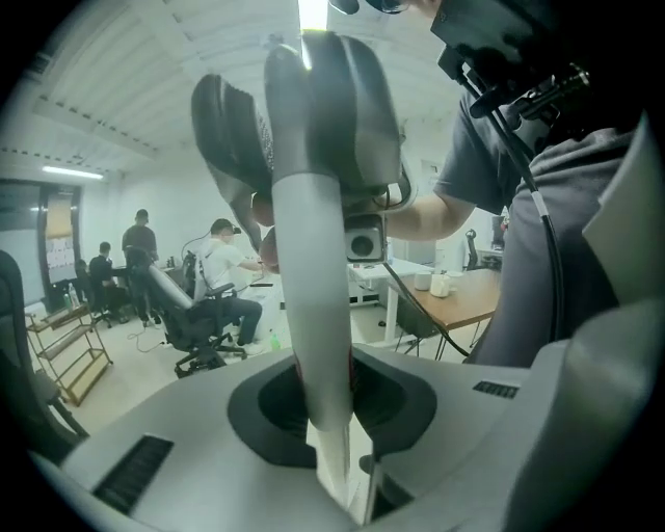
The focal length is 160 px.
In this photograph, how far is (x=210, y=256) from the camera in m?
1.093

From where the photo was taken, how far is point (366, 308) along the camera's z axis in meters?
2.211

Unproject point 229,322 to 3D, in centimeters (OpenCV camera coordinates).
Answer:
(-86.6, 54.1, 118.7)

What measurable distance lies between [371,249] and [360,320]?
1935mm

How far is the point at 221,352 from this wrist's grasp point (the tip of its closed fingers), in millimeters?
1775

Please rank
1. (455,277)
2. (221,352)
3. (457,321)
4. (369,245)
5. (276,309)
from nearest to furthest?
(369,245) → (457,321) → (455,277) → (221,352) → (276,309)

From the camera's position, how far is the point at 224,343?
137.5 cm

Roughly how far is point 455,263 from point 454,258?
0.349 ft

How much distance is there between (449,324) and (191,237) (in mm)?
2992

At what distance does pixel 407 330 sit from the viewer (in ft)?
4.813

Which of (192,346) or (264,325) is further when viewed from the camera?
(264,325)

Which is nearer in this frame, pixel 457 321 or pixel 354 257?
pixel 354 257

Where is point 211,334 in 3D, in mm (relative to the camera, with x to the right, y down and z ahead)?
(-927, 583, 1010)

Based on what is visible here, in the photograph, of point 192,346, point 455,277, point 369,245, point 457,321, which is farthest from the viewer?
point 192,346

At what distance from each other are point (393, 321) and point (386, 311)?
848 mm

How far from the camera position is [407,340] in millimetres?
1327

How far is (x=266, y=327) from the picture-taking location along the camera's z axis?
61.13 inches

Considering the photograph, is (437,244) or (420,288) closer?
(420,288)

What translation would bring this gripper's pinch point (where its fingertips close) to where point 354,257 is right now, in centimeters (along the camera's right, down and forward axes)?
(1.6, -5.7, 3.1)

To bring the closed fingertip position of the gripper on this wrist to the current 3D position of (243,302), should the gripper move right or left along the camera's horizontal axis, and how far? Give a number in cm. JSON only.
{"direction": "left", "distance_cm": 77.6}

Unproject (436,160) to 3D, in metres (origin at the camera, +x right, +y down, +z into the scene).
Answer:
(1.774, -1.644, 1.998)

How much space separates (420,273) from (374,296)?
162.8 centimetres

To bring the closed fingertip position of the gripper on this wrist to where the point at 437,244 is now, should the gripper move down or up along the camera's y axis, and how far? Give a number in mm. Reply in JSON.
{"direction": "up", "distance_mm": 311}

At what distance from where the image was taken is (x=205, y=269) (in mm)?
1072

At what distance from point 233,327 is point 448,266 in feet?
10.813

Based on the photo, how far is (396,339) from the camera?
1.315 metres

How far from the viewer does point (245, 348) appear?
4.389ft
